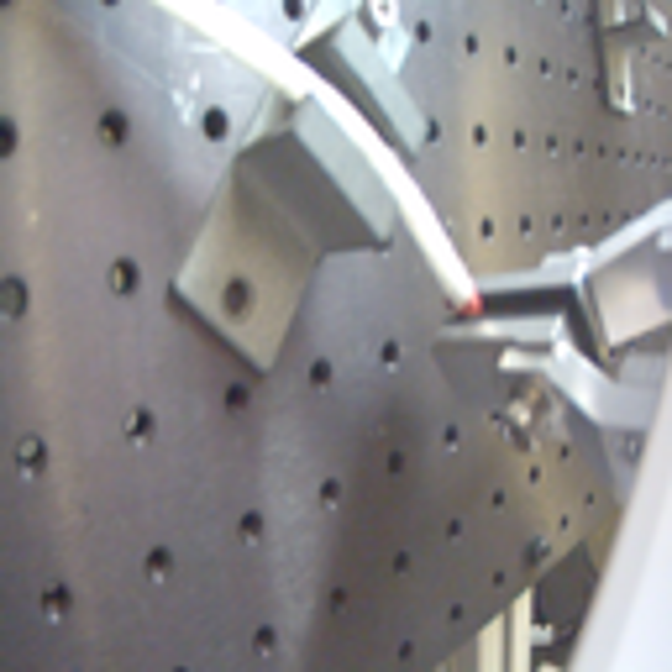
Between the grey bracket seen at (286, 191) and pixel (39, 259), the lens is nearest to pixel (39, 259).
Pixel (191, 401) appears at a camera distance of 125mm.
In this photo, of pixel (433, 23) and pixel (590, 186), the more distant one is pixel (590, 186).
